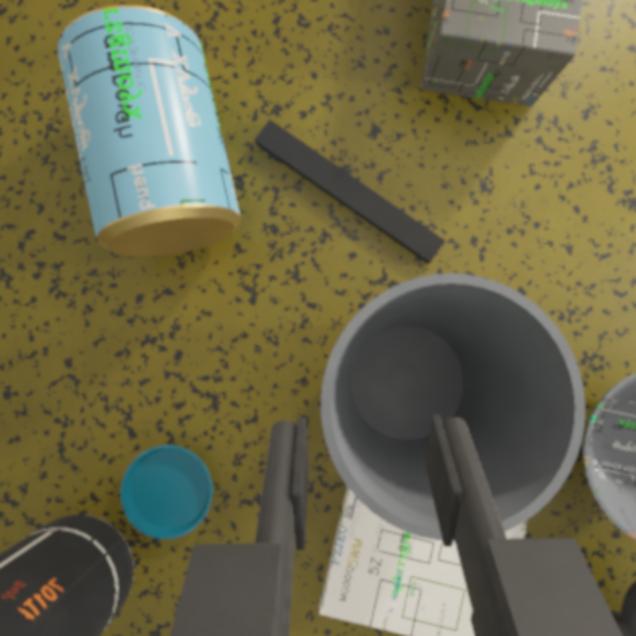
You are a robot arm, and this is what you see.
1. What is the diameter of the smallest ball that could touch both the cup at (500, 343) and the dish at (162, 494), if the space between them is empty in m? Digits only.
0.088
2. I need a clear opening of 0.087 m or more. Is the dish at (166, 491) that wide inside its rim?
No.
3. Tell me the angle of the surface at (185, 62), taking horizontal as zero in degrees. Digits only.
56
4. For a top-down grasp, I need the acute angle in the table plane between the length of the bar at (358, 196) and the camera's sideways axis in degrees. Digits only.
35
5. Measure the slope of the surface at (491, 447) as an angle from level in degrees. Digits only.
83
